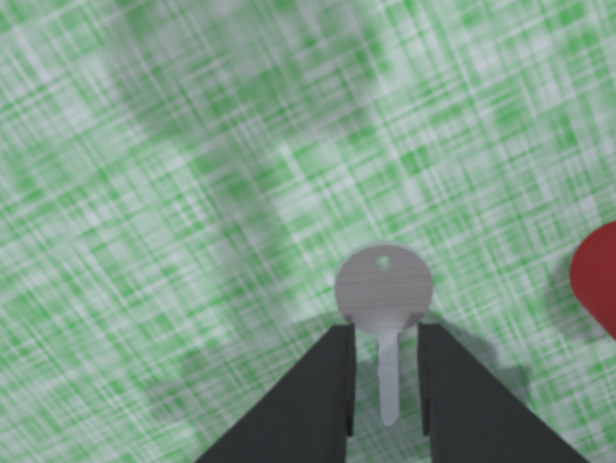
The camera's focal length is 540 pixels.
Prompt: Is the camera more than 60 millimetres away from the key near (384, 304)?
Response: Yes.

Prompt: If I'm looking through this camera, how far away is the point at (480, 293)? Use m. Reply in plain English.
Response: Measured from the camera, the point at (480, 293) is 0.136 metres away.

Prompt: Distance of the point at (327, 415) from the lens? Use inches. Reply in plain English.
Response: Measured from the camera, the point at (327, 415) is 4.1 inches away.

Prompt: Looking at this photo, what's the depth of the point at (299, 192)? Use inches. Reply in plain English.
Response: Seen from the camera, the point at (299, 192) lies at a depth of 5.2 inches.

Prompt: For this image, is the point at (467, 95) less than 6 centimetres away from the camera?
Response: No.

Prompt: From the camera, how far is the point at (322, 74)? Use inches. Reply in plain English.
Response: The distance between the lens and the point at (322, 74) is 4.8 inches.

